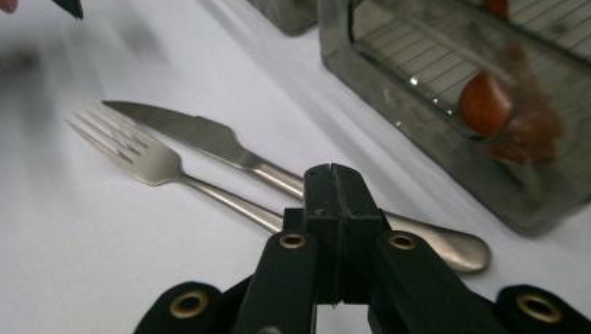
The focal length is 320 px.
Q: Pixel (x=534, y=79) or pixel (x=62, y=218): which one is farther away from the camera?
A: Pixel (x=62, y=218)
Q: Which is closest to the camera between pixel (x=547, y=24) and pixel (x=533, y=88)?
A: Pixel (x=533, y=88)
Q: Which one is deeper in the image, pixel (x=148, y=172) or pixel (x=286, y=41)?
A: Pixel (x=286, y=41)
